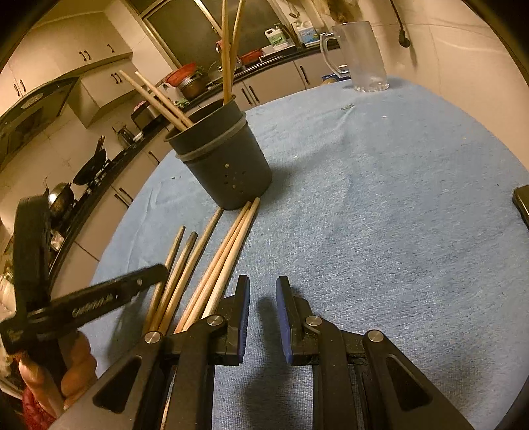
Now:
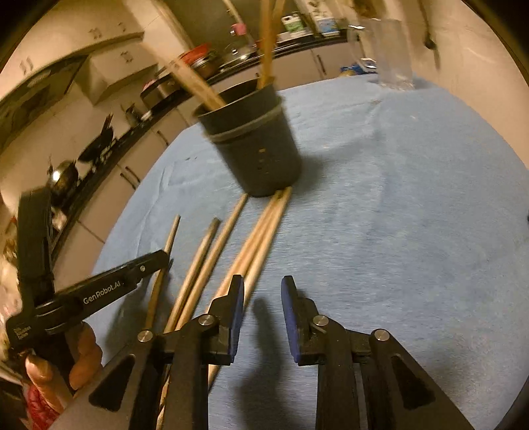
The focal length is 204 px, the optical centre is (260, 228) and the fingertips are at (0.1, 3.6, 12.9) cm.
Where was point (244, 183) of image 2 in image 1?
[216, 198]
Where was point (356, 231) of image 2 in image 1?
[318, 234]
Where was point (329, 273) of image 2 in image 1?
[291, 275]
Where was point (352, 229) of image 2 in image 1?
[315, 232]
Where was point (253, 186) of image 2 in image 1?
[224, 200]
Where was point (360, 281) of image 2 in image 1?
[321, 282]
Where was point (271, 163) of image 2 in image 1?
[237, 176]
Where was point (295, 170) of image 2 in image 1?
[264, 182]
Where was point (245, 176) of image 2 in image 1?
[216, 191]
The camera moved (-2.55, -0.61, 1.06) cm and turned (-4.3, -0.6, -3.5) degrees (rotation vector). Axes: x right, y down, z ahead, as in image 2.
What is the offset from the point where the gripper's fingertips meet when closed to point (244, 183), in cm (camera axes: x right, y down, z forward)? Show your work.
In image 1: (216, 198)
Lens distortion: small
Corrected for the turn = (216, 198) rotated by (4.3, 0.6, 3.5) degrees = (220, 180)
Disparity in x = 220 - 244 = -24 px
Pixels from centre = 220 - 260 = -40 px
Depth = (focal length * move right - pixels from centre * move ahead) / disparity = (204 * (-2.55) - (-40) * 1.06) / (-24) = (-520.2 - (-42.4)) / (-24) = -477.8 / (-24) = 19.9 cm
Right of the camera = (x - centre x) * depth / focal length = (244 - 260) * 19.9 / 204 = -1.6 cm
Down from the camera = (y - centre y) * depth / focal length = (183 - 228) * 19.9 / 204 = -4.4 cm
Offset = (right, down, depth) - fingertips = (-1.6, -4.4, 19.9) - (0.1, 3.6, 12.9) = (-1.7, -8.0, 7.0) cm
Would closing now pinch that exact spot? no
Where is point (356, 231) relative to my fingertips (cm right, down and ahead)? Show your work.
In image 1: (318, 234)
Lens distortion: too large to triangulate
Depth by eye ~ 14.0 cm
Right of the camera ~ 7.1 cm
Down from the camera ~ 0.2 cm
Offset = (right, down, depth) - fingertips = (7.1, 0.2, 14.0) - (0.1, 3.6, 12.9) = (7.0, -3.4, 1.1) cm
Would closing now pinch that exact spot? no
